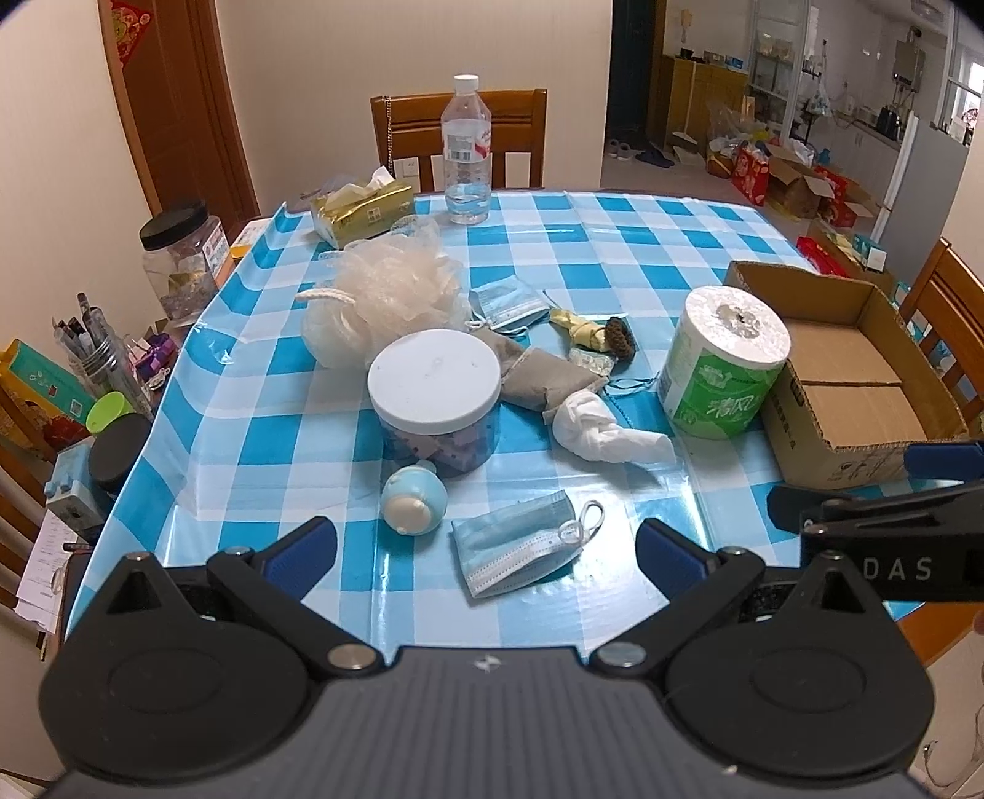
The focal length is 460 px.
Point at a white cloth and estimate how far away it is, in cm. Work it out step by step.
Position in the image: (585, 428)
Endpoints: (559, 408), (651, 462)
Size in pixels = √((651 − 559)² + (462 − 408)²) = 107 px
Real size ≈ 8.4 cm
Depth = focal length × real size / size in pixels = 460 × 8.4 / 107 = 36.1 cm
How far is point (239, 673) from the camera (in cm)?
5.0
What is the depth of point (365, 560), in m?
0.314
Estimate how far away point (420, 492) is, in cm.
30.1
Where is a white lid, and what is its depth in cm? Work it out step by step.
Position in the image: (435, 381)
Endpoints: (368, 382), (500, 382)
Size in pixels = 500 − 368 = 132 px
Real size ≈ 9.8 cm
Depth = focal length × real size / size in pixels = 460 × 9.8 / 132 = 34.2 cm
